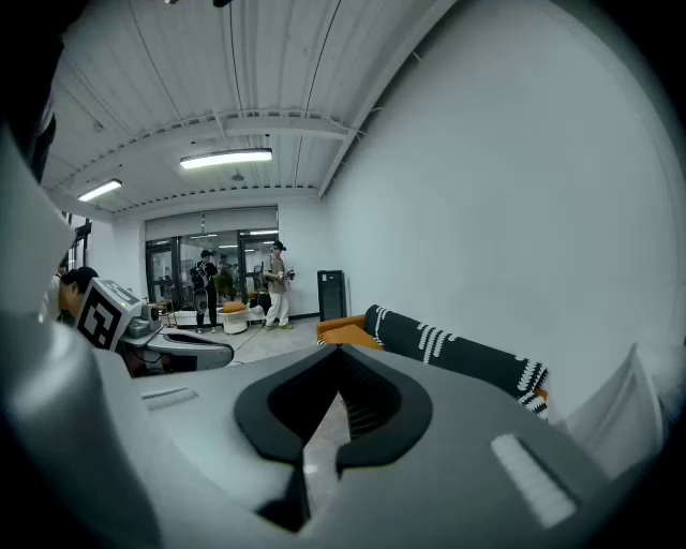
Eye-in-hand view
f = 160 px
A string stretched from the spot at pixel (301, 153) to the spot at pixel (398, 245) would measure 2.12 m.
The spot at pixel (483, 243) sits 0.66 m from the camera.
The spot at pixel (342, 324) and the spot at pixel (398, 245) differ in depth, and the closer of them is the spot at pixel (398, 245).
